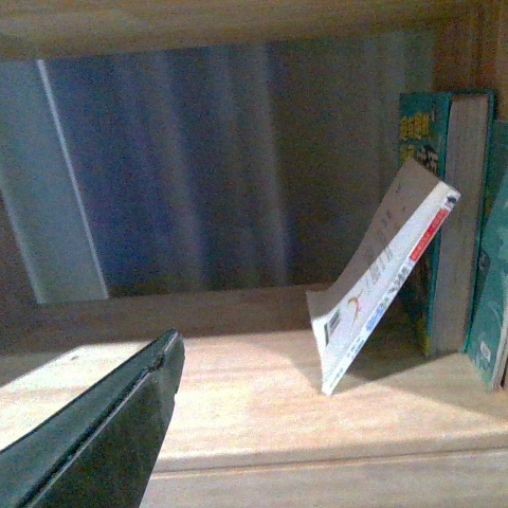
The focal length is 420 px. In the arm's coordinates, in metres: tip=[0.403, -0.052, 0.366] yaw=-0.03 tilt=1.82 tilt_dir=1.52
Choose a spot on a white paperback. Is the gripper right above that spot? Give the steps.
White paperback: pixel (382, 270)
Where the gripper would land: below the image
Offset right in the image: about 0.050 m
Offset up in the image: about 0.263 m
Image right, in the arm's axes = (cos(yaw), sin(yaw)) = (cos(-0.03), sin(-0.03)) = (1.000, -0.030)
Image up, in the arm's axes = (-sin(yaw), cos(yaw)) = (0.030, 1.000)
Move = offset right * image right + offset up * image up = 0.050 * (1.000, -0.030) + 0.263 * (0.030, 1.000) = (0.058, 0.262) m
Goal = tip + move = (0.403, -0.052) + (0.058, 0.262) = (0.461, 0.210) m
Distance to move = sqrt(0.058^2 + 0.262^2) = 0.268 m
Lined up (within 0.02 m)? 0.268 >= 0.02, so no
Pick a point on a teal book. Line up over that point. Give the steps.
Teal book: pixel (504, 243)
Where the gripper would land: below the image
Offset right in the image: about 0.143 m
Offset up in the image: about 0.230 m
Image right, in the arm's axes = (cos(yaw), sin(yaw)) = (cos(-0.03), sin(-0.03)) = (1.000, -0.030)
Image up, in the arm's axes = (-sin(yaw), cos(yaw)) = (0.030, 1.000)
Move = offset right * image right + offset up * image up = 0.143 * (1.000, -0.030) + 0.230 * (0.030, 1.000) = (0.150, 0.226) m
Goal = tip + move = (0.403, -0.052) + (0.150, 0.226) = (0.553, 0.174) m
Distance to move = sqrt(0.150^2 + 0.226^2) = 0.271 m
Lined up before the move (within 0.02 m)? 0.271 >= 0.02, so no
